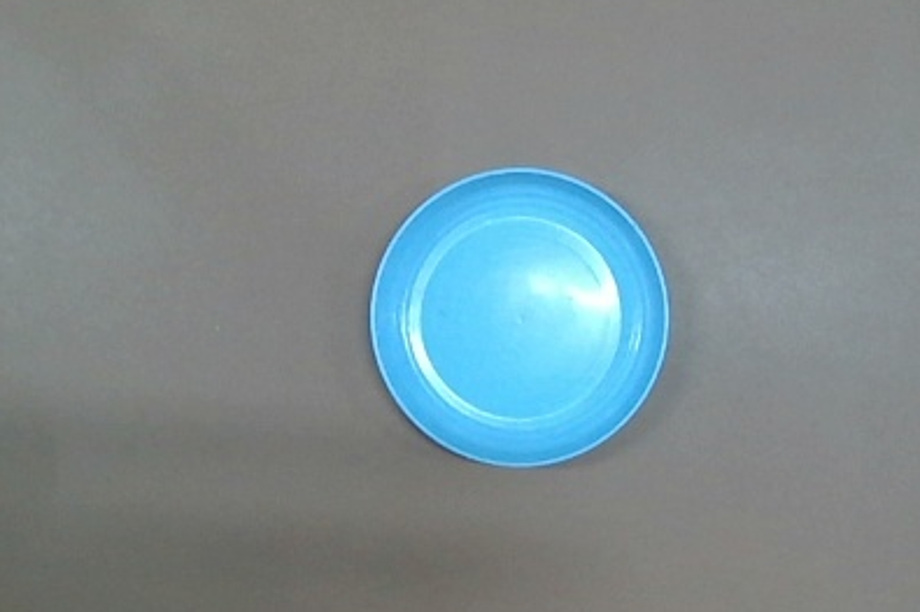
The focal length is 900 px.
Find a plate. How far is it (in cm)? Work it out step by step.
Location: (520, 296)
Endpoints: (519, 168), (519, 466)
Apparent span = 466 - 168 = 298 px
Real span ≈ 19.8 cm
Distance from the camera = focal length · real span / apparent span = 900 · 19.8 / 298 = 59.8 cm
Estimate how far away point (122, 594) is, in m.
0.63
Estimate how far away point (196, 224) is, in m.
0.62
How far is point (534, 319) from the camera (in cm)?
61.1
